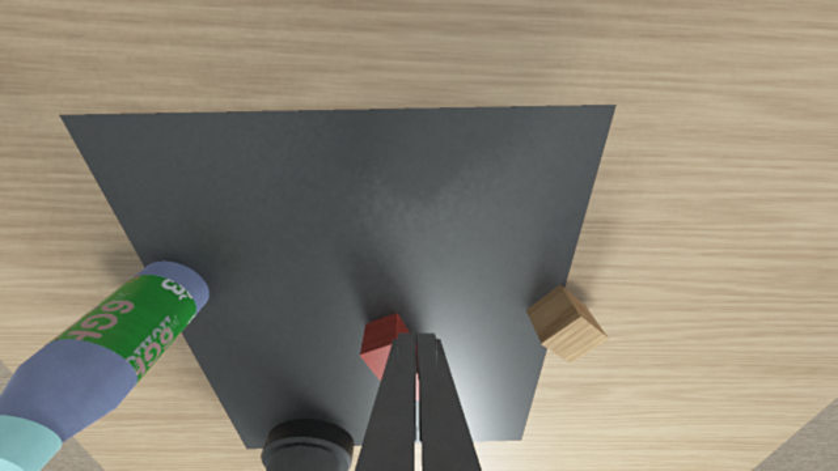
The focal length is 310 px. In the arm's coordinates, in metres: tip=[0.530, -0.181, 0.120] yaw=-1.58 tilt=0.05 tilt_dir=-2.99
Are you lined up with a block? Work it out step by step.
Block: pixel (566, 325)
Spot straight below the gripper: (414, 227)
Offset right in the picture ≈ 0.100 m
Offset up in the picture ≈ -0.059 m
Picture right, in the arm's axes = (cos(yaw), sin(yaw)) = (cos(-1.58), sin(-1.58)) = (-0.009, -1.000)
Picture up, in the arm's axes = (-sin(yaw), cos(yaw)) = (1.000, -0.009)
Move = offset right × picture right + offset up × picture up = 0.100 × (-0.009, -1.000) + (-0.059) × (1.000, -0.009) = (-0.060, -0.099) m
Target = tip + move = (0.530, -0.181) + (-0.060, -0.099) = (0.470, -0.280) m
Distance to move = √((-0.060)² + (-0.099)²) = 0.116 m
Lined up (within 0.02 m)? 0.116 ≥ 0.02, so no
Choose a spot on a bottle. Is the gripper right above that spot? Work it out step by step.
Bottle: pixel (94, 363)
Spot straight below the gripper: (414, 227)
Offset right in the picture ≈ -0.153 m
Offset up in the picture ≈ -0.031 m
Picture right, in the arm's axes = (cos(yaw), sin(yaw)) = (cos(-1.58), sin(-1.58)) = (-0.009, -1.000)
Picture up, in the arm's axes = (-sin(yaw), cos(yaw)) = (1.000, -0.009)
Move = offset right × picture right + offset up × picture up = -0.153 × (-0.009, -1.000) + (-0.031) × (1.000, -0.009) = (-0.030, 0.153) m
Target = tip + move = (0.530, -0.181) + (-0.030, 0.153) = (0.500, -0.028) m
Distance to move = √((-0.030)² + 0.153²) = 0.156 m
Lined up (within 0.02 m)? 0.156 ≥ 0.02, so no
